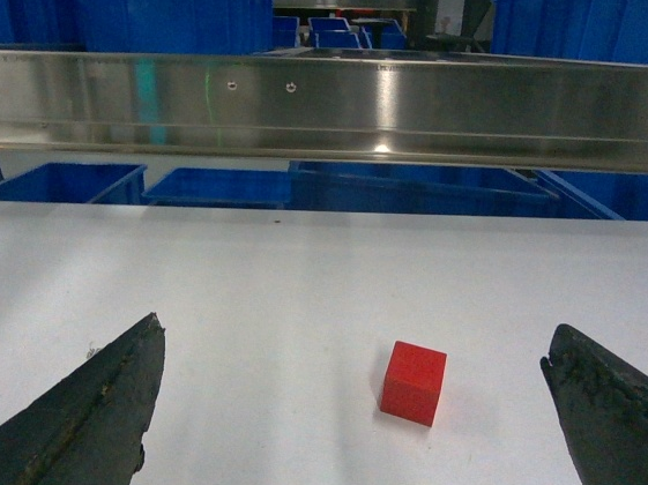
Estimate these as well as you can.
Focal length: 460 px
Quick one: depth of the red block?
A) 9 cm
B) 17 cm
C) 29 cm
C)
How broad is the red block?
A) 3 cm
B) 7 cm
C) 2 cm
A)
